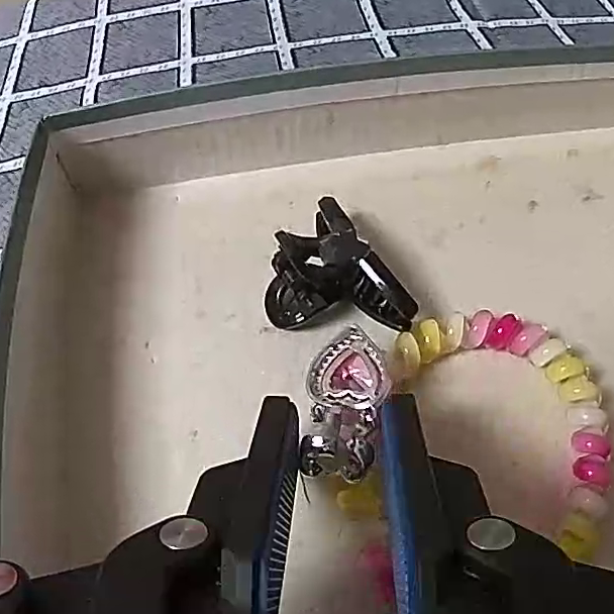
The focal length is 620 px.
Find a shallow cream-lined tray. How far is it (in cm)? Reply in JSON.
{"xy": [600, 204], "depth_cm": 17.9}
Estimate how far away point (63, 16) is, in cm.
25.8
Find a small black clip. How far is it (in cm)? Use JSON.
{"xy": [320, 272], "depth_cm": 14.8}
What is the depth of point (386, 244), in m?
0.171
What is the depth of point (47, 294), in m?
0.145
